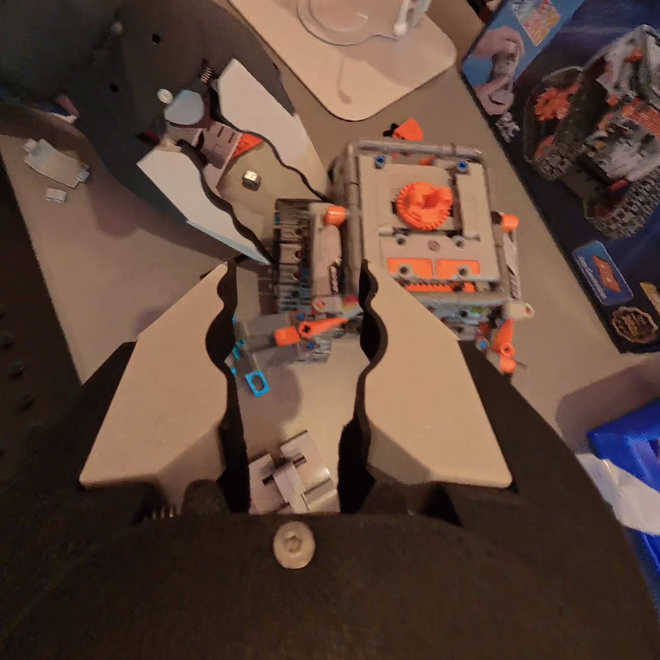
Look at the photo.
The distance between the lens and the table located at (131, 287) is 10.4 in.
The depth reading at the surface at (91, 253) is 10.3 in.
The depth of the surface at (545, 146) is 12.5 in.
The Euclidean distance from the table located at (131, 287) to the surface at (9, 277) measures 3.1 in.
